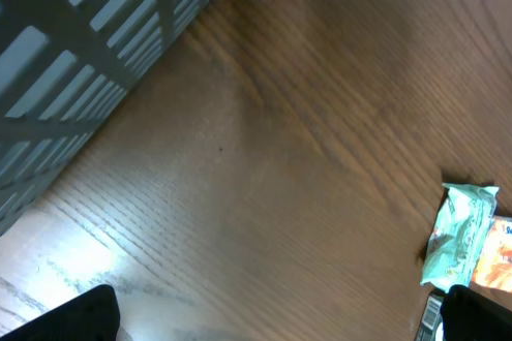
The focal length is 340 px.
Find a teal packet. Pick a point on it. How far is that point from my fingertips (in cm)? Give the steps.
Where the fingertips would meet: pixel (274, 305), depth ≈ 9.5 cm
Teal packet: pixel (462, 225), depth ≈ 33.1 cm
Forward = object depth - fingertip depth = 33.1 - 9.5 = 23.6 cm
Right of the fingertips ≈ 18.5 cm
Down from the fingertips ≈ 0.5 cm
Total distance = sqrt(forward^2 + right^2 + down^2) = sqrt(23.6^2 + 18.5^2 + 0.5^2) = 30.0 cm
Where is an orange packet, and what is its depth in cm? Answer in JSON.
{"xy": [510, 237], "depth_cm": 34.8}
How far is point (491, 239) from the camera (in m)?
0.346
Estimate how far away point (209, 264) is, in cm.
30.7
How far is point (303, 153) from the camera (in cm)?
31.5
